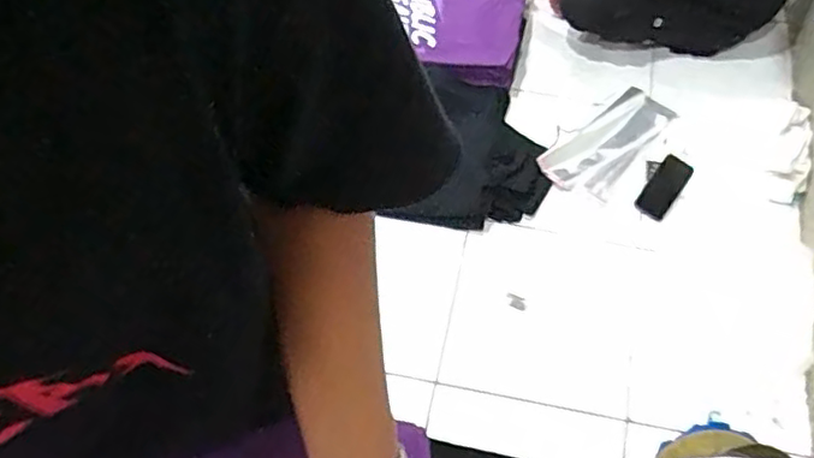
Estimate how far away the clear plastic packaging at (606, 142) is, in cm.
174.6
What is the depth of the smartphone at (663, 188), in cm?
164.9
